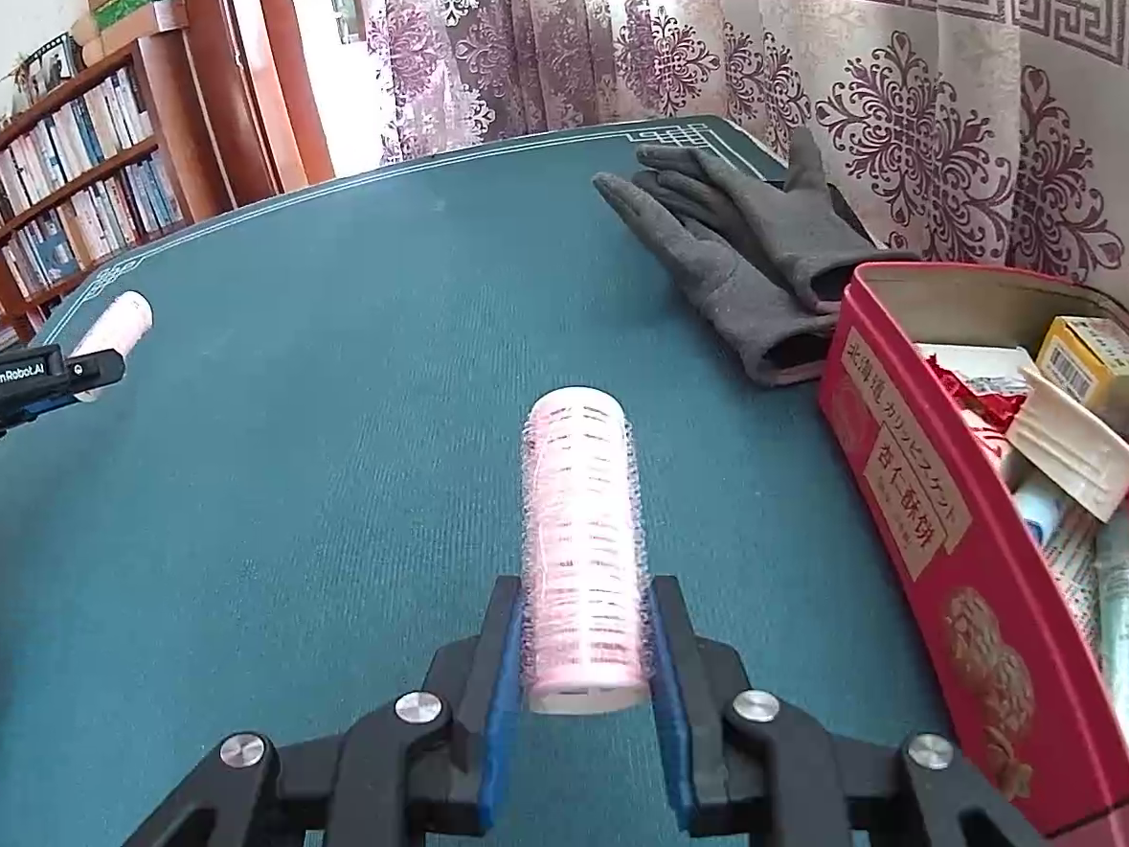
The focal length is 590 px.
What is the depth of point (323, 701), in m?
0.168
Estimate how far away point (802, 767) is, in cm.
6.3
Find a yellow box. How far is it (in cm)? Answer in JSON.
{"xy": [1075, 359], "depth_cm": 19.2}
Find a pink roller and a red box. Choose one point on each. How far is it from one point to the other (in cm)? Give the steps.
Pink roller: at (586, 576), depth ~ 10.7 cm
Red box: at (1023, 688), depth ~ 10.0 cm
Gap in the image plane ~ 10.8 cm
Depth gap = 10.7 - 10.0 = 0.7 cm
Distance = sqrt(gap in the image plane**2 + depth gap**2) = sqrt(10.8**2 + 0.7**2) = 10.8 cm
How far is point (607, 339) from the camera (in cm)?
29.1
